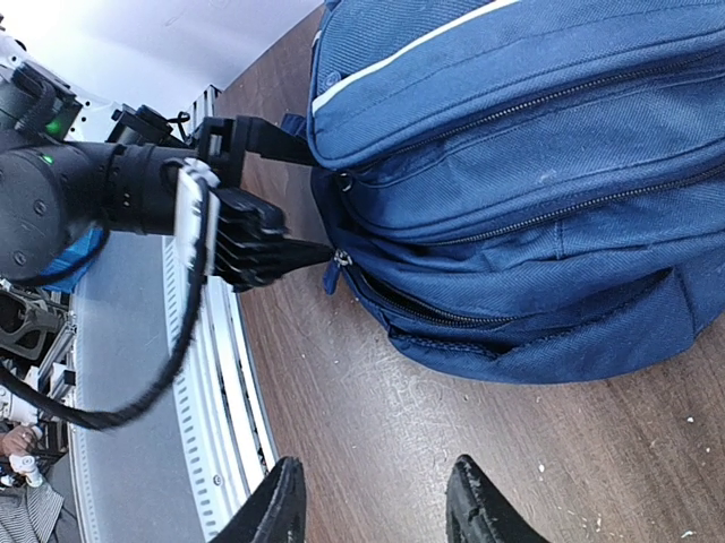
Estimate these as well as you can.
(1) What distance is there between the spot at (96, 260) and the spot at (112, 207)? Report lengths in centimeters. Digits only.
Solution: 62.8
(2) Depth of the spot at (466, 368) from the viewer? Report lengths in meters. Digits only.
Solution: 0.189
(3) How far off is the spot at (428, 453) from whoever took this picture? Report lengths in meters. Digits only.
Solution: 0.222
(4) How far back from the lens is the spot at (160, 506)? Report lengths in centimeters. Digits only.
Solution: 33.7
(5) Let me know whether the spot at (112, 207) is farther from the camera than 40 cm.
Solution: No
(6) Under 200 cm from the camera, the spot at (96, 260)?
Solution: Yes
